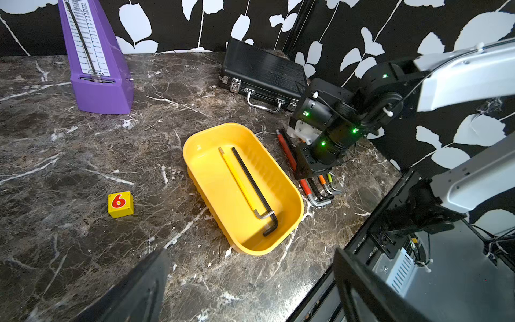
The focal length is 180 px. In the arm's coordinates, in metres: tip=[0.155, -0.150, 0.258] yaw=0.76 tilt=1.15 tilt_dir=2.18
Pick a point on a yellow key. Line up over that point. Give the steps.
Yellow key: pixel (236, 178)
Spot straight below the gripper: (203, 289)
Error right in the picture ~ 0.039 m
Error up in the picture ~ 0.188 m
Picture right, in the arm's axes = (cos(yaw), sin(yaw)) = (cos(0.76), sin(0.76)) = (0.725, 0.689)
Picture up, in the arm's axes = (-sin(yaw), cos(yaw)) = (-0.689, 0.725)
Move = error right * picture right + error up * picture up = 0.039 * (0.725, 0.689) + 0.188 * (-0.689, 0.725) = (-0.101, 0.163) m
Target = tip + move = (0.155, -0.150) + (-0.101, 0.163) = (0.054, 0.013) m
Distance to move = sqrt((-0.101)**2 + 0.163**2) = 0.192 m
Lined up already (within 0.02 m)? 0.192 >= 0.02, so no
